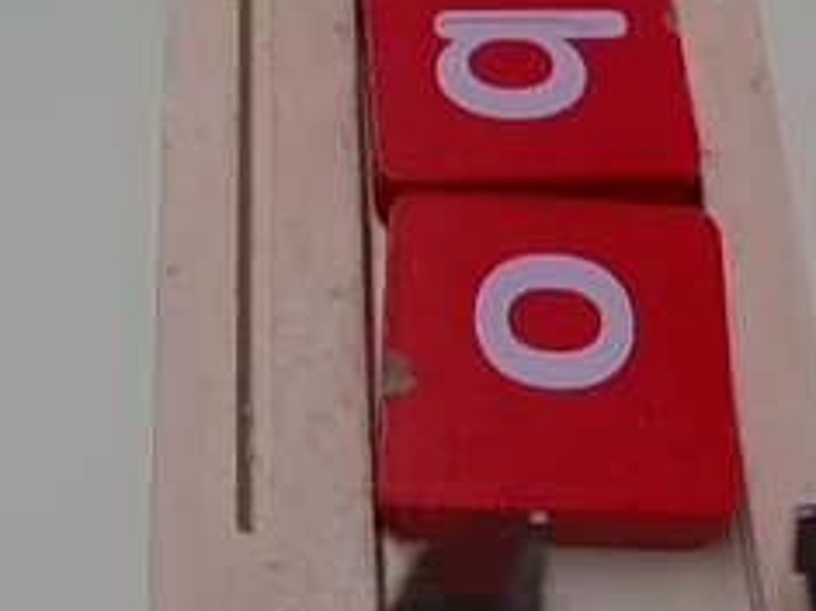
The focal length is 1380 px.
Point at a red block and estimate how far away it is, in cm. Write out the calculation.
Pixel: (560, 376)
Opposite edges: (382, 362), (729, 378)
Apparent size = √((729 − 382)² + (378 − 362)²) = 347 px
Physical size ≈ 3.1 cm
Depth = focal length × physical size ÷ apparent size = 1380 × 3.1 ÷ 347 = 12.3 cm
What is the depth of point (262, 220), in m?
0.13
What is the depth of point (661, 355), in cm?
12.5
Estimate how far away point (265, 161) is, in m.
0.14
